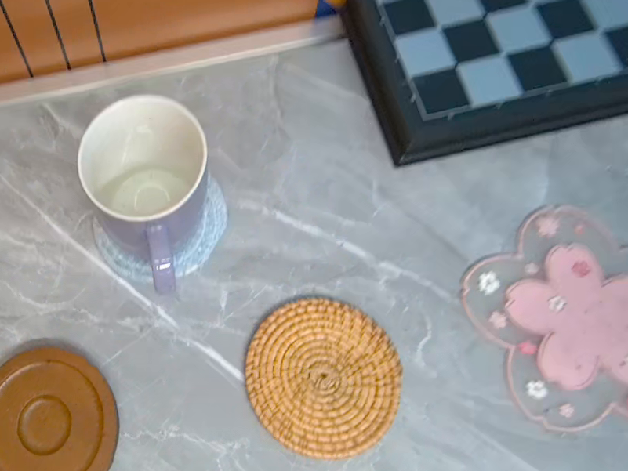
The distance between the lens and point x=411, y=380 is 407 millimetres.
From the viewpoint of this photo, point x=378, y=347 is 405 millimetres away.
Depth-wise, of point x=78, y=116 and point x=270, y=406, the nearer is point x=270, y=406.
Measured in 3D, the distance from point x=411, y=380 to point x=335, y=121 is 205 millimetres.
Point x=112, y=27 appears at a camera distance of 464 millimetres.
